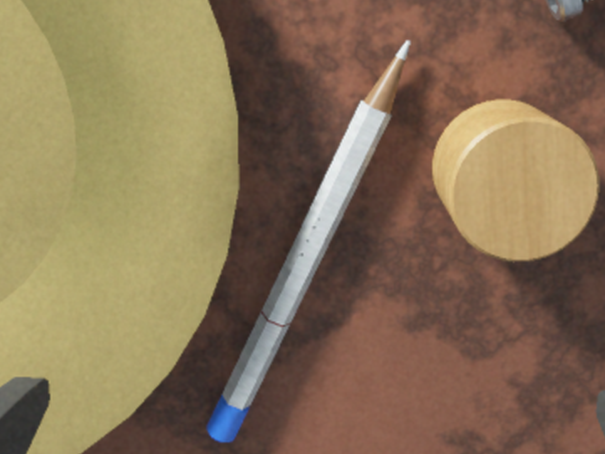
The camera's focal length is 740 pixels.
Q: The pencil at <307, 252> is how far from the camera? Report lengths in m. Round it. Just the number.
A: 0.21
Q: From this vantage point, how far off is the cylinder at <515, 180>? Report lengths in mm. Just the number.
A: 184
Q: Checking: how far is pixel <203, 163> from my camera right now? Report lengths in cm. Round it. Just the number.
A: 19
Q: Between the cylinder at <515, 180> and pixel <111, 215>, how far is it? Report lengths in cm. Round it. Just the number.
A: 11
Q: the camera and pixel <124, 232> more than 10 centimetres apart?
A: Yes
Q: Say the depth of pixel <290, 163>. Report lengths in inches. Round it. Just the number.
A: 8
